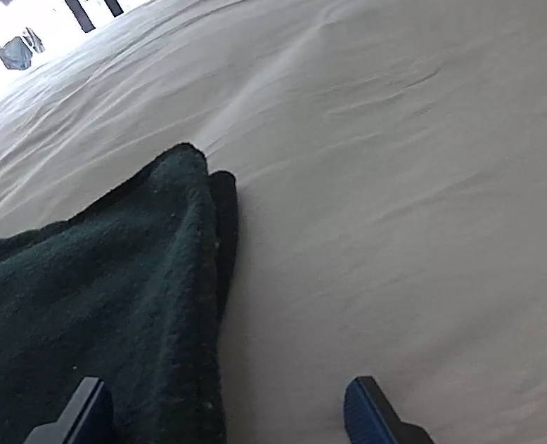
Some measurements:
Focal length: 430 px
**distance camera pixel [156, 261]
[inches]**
Roughly 6.8 in.

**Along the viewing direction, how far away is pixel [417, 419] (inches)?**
Roughly 4.1 in.

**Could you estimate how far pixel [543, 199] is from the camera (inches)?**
Roughly 5.9 in.

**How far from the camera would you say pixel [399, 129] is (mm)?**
Roughly 218 mm.

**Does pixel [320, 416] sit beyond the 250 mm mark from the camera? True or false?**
False.

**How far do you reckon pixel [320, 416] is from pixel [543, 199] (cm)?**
Roughly 12.2 cm.

